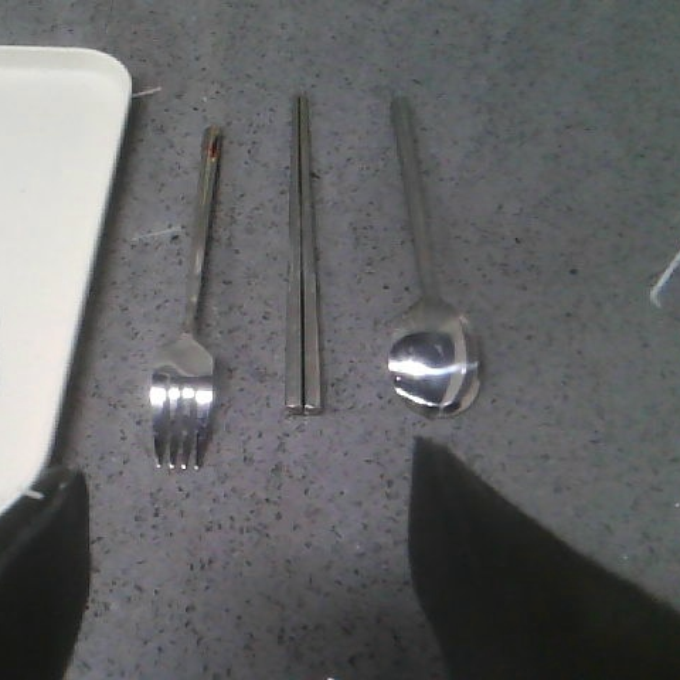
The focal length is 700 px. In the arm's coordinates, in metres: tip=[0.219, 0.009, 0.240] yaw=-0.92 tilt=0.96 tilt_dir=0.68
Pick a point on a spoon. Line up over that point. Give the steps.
Spoon: at (434, 354)
Spot straight below the gripper: (277, 658)
Offset right in the picture ≈ 0.069 m
Offset up in the picture ≈ 0.111 m
Picture right, in the arm's axes = (cos(yaw), sin(yaw)) = (cos(-0.92), sin(-0.92)) = (0.606, -0.796)
Picture up, in the arm's axes = (-sin(yaw), cos(yaw)) = (0.796, 0.606)
Move = offset right × picture right + offset up × picture up = 0.069 × (0.606, -0.796) + 0.111 × (0.796, 0.606) = (0.130, 0.012) m
Goal = tip + move = (0.219, 0.009) + (0.130, 0.012) = (0.349, 0.021) m
Length of the move = √(0.130² + 0.012²) = 0.131 m
Already lined up (within 0.02 m)? 0.131 ≥ 0.02, so no
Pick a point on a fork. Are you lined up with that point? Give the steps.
Fork: at (182, 388)
Spot straight below the gripper: (277, 658)
Offset right in the picture ≈ -0.033 m
Offset up in the picture ≈ 0.097 m
Picture right, in the arm's axes = (cos(yaw), sin(yaw)) = (cos(-0.92), sin(-0.92)) = (0.606, -0.796)
Picture up, in the arm's axes = (-sin(yaw), cos(yaw)) = (0.796, 0.606)
Move = offset right × picture right + offset up × picture up = -0.033 × (0.606, -0.796) + 0.097 × (0.796, 0.606) = (0.057, 0.085) m
Goal = tip + move = (0.219, 0.009) + (0.057, 0.085) = (0.276, 0.094) m
Length of the move = √(0.057² + 0.085²) = 0.102 m
Lined up (within 0.02 m)? 0.102 ≥ 0.02, so no
